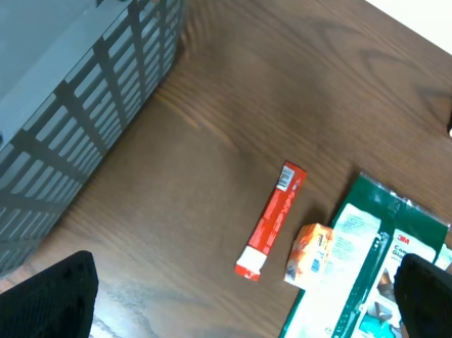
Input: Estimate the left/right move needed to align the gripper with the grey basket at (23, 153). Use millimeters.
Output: left 141 millimeters
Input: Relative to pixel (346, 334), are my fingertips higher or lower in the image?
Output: higher
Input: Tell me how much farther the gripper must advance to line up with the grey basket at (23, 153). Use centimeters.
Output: 11 centimeters
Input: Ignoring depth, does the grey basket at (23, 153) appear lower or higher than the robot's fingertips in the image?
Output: higher
